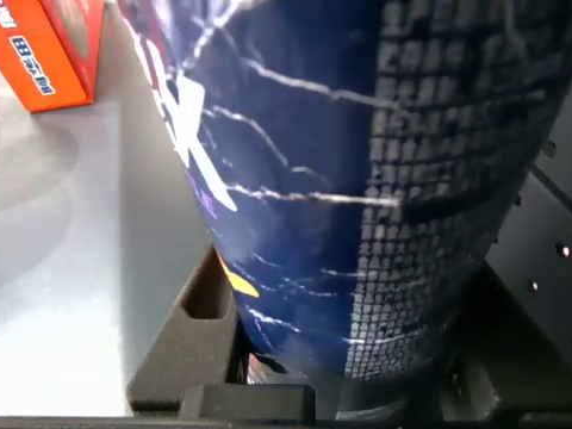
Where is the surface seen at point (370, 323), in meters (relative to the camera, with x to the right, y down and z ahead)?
(0.014, 0.018, 0.064)

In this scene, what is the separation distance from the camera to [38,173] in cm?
24.5

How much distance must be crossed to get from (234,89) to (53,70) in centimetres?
27.3

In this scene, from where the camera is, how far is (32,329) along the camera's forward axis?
0.18 m

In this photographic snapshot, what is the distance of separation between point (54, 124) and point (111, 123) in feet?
0.13

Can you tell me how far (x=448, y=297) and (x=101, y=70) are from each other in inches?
12.97

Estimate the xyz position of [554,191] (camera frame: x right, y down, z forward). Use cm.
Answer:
(7.7, -0.7, 10.9)

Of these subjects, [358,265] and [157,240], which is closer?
[358,265]

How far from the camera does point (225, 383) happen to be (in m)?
0.07

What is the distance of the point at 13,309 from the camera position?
0.19m

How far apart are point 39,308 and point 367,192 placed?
193mm

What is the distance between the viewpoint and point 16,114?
28.3cm

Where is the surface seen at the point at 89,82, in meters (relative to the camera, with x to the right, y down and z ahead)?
(-0.139, -0.094, 0.287)

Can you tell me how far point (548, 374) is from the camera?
70 mm

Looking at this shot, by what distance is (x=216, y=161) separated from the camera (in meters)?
0.05

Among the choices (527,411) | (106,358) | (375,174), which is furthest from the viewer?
(106,358)

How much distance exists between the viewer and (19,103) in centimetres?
29.2

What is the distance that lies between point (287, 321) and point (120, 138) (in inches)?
9.15

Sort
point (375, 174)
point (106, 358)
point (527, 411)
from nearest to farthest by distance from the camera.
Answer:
point (375, 174)
point (527, 411)
point (106, 358)

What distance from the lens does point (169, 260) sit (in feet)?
0.66

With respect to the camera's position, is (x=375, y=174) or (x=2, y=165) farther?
(x=2, y=165)

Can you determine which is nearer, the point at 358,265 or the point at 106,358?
the point at 358,265
